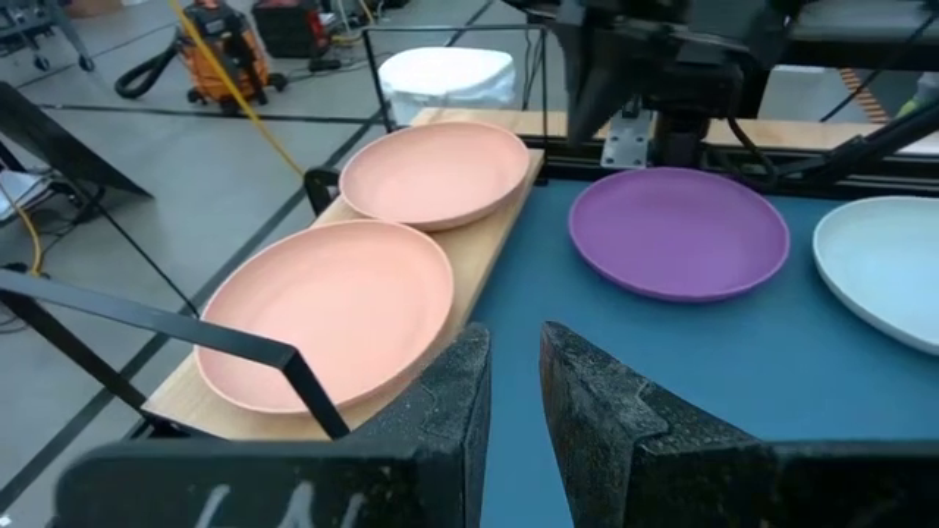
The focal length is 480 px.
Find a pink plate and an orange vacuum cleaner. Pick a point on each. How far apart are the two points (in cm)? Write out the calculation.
Pink plate: pixel (437, 173), depth: about 52.5 cm
Orange vacuum cleaner: pixel (223, 27), depth: about 318.0 cm
Gap across the image: about 225.1 cm
Depth gap = 318.0 - 52.5 = 265.5 cm
Distance = sqrt(gap across the image^2 + depth gap^2) = sqrt(225.1^2 + 265.5^2) = 348.1 cm
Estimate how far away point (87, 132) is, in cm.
331.6
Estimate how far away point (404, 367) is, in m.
0.312
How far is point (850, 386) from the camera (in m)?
0.339
